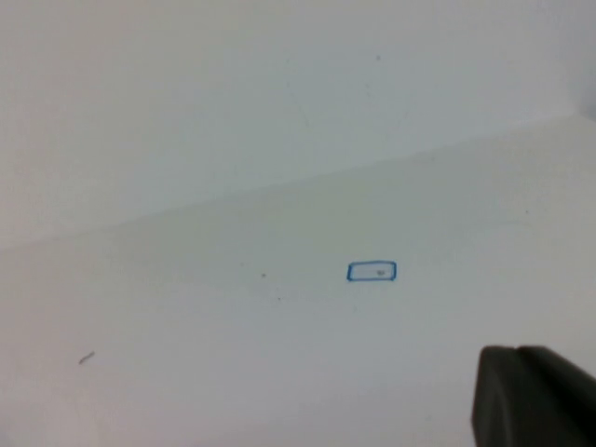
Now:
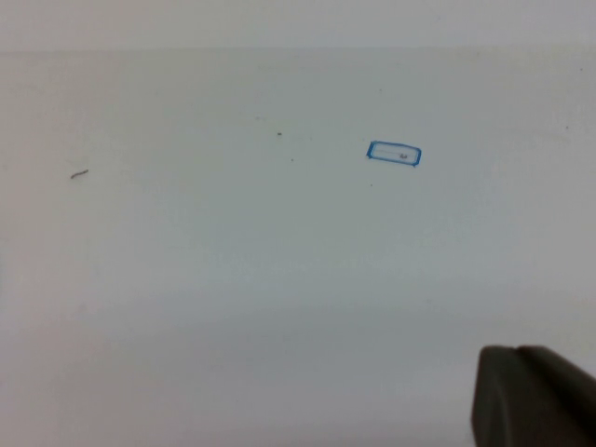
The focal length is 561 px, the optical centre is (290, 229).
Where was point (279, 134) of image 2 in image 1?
[264, 275]
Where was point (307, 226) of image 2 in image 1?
[303, 364]
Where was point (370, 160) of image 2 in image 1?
[350, 283]
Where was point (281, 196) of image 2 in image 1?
[274, 337]
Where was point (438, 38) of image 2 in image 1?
[392, 150]
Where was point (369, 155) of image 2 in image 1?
[349, 279]
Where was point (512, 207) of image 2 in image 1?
[491, 303]
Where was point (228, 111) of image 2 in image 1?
[214, 261]
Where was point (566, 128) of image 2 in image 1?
[526, 212]
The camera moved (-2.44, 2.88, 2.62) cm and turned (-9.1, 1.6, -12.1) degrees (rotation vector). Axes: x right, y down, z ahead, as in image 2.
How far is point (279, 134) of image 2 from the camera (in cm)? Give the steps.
In image 1: (264, 275)
Lens distortion: small
Corrected for the turn = (264, 275) rotated by (9.1, -1.6, 12.1) degrees = (249, 178)
Parallax in y = 178 − 134 = 44 px
Pixels from centre = 178 − 229 = -51 px
Depth = (focal length × move down − pixels from centre × move ahead) ÷ parallax = (561 × 2.88 − (-51) × 2.62) ÷ 44 = (1615.68 − (-133.62)) ÷ 44 = 1749.3 ÷ 44 = 39.8 cm
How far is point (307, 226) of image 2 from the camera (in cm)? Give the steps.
In image 1: (303, 364)
Lens distortion: small
Corrected for the turn = (303, 364) rotated by (9.1, -1.6, 12.1) degrees = (269, 271)
Parallax in y = 271 − 226 = 45 px
Pixels from centre = 271 − 229 = 42 px
Depth = (focal length × move down − pixels from centre × move ahead) ÷ parallax = (561 × 2.88 − 42 × 2.62) ÷ 45 = (1615.68 − 110.04) ÷ 45 = 1505.64 ÷ 45 = 33.5 cm
